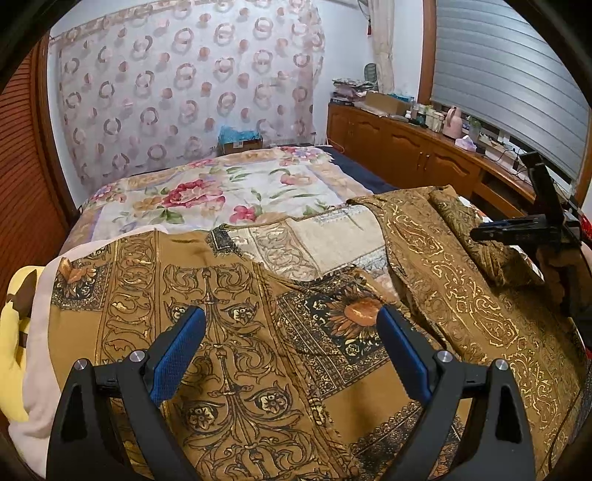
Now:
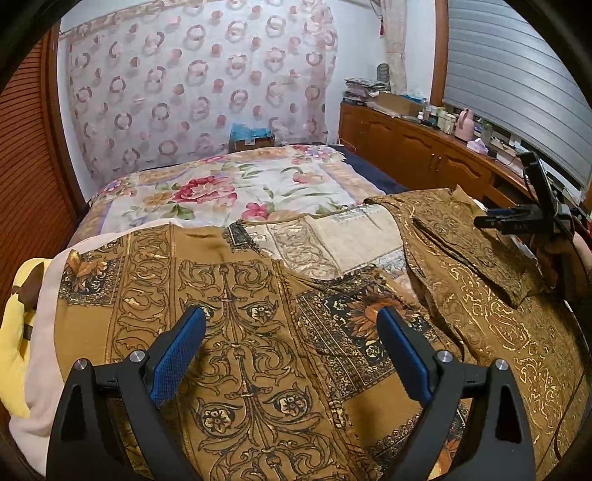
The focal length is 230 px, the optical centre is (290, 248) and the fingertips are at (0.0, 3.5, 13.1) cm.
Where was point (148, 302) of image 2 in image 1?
[135, 306]
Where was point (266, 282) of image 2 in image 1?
[247, 285]
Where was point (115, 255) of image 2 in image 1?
[104, 261]
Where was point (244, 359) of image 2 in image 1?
[226, 359]
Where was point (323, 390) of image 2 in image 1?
[302, 388]
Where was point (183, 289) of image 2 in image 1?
[167, 292]
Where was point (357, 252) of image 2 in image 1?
[338, 252]
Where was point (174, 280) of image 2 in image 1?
[159, 284]
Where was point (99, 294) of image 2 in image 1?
[89, 299]
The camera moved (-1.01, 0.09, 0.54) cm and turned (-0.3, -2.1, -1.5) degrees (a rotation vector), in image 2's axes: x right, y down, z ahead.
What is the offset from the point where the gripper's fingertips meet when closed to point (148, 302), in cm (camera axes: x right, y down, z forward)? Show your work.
Same point in image 1: (135, 306)
Lens distortion: too large to triangulate
Depth: about 12.4 cm
Right of the camera: about -9.1 cm
Down from the camera: about 3.5 cm
Offset = (right, down, depth) - fingertips = (-9.1, 3.5, 12.4) - (0.0, 3.5, 13.1) = (-9.1, 0.0, -0.7) cm
If I closed now, would that point be between the fingertips? no
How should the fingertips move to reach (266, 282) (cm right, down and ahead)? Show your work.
Same point in image 1: (247, 285)
Lens distortion: too large to triangulate
Depth: about 17.9 cm
Right of the camera = (x - centre x) * depth / focal length = (266 - 290) * 17.9 / 230 = -1.9 cm
Down from the camera = (y - centre y) * depth / focal length = (282 - 248) * 17.9 / 230 = 2.6 cm
Offset = (right, down, depth) - fingertips = (-1.9, 2.6, 17.9) - (0.0, 3.5, 13.1) = (-1.9, -0.9, 4.8) cm
If I closed now, would that point be between the fingertips? no
